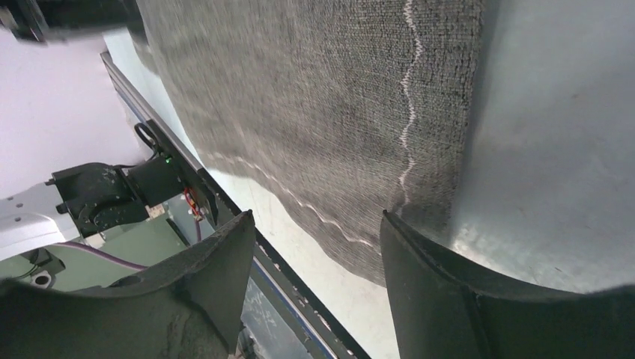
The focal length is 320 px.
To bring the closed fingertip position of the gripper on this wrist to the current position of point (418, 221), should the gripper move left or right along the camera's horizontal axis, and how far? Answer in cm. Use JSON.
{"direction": "right", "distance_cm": 4.6}

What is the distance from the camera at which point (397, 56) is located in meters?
0.114

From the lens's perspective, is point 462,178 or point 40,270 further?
point 40,270

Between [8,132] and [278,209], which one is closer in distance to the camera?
[278,209]

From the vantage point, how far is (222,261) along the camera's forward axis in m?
0.097

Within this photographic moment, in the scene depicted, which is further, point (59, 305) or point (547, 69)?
point (547, 69)

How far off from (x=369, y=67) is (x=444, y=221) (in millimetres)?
70

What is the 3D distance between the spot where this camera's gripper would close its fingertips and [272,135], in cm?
7.8

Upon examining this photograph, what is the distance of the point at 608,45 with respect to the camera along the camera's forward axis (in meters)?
0.072

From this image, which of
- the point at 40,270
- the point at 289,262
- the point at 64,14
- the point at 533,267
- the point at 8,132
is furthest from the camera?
the point at 40,270

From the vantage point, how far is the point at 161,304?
2.36 inches

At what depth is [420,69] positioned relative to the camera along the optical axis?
0.109 meters

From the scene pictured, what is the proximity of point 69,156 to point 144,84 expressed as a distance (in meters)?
0.374

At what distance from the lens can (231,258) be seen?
4.16 inches

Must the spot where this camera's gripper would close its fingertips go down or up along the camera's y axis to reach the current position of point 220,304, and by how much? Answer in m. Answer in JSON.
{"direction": "down", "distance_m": 0.020}

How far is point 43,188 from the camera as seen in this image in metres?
0.376

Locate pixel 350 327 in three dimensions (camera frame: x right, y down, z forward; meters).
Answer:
(0.025, 0.125, 0.273)

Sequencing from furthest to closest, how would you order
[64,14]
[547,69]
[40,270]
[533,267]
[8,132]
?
[40,270] > [8,132] > [64,14] > [533,267] > [547,69]

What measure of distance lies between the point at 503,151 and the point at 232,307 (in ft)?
0.335

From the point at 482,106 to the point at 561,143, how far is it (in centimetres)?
2.4

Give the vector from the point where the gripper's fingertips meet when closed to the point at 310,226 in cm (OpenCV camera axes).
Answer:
(-0.6, 1.7, 8.4)

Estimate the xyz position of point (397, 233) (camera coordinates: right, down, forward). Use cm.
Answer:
(2.7, 1.9, 11.4)

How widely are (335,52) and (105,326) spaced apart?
0.121 metres

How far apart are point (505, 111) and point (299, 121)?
0.107 meters

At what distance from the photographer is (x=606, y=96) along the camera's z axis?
0.251 feet

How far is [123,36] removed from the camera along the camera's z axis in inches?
15.96

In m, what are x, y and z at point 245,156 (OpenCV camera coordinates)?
(-0.060, -0.019, 0.261)
